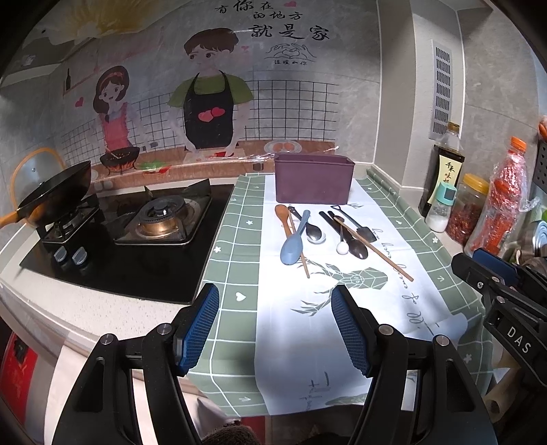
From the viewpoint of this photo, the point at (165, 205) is 43.1 cm away.
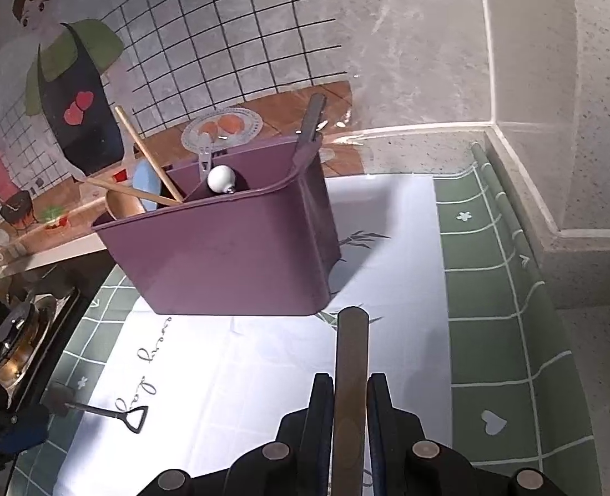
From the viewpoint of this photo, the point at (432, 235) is 28.0 cm away.
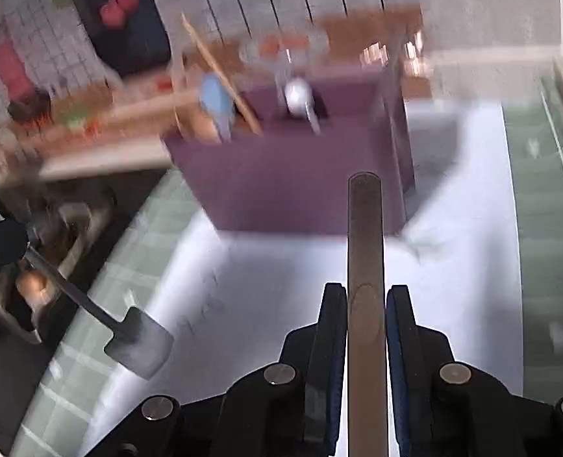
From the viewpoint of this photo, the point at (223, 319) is 30.6 cm away.
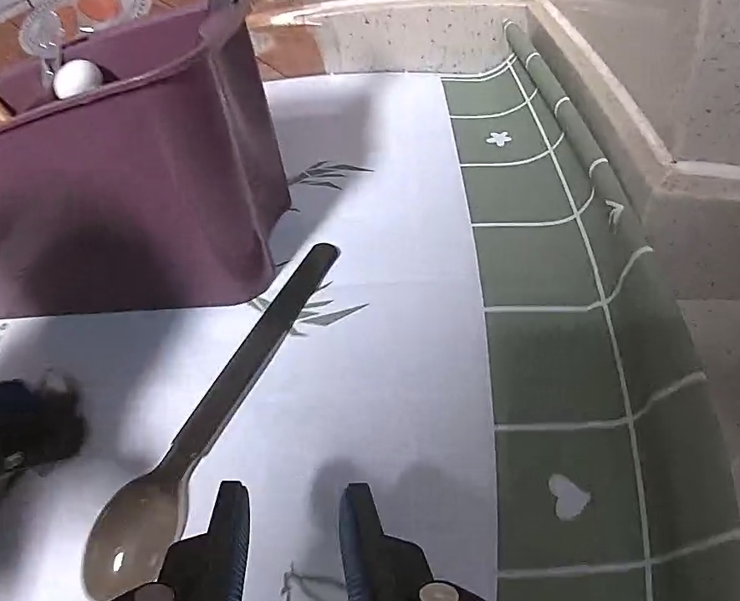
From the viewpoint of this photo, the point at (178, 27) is 18.6 cm away.
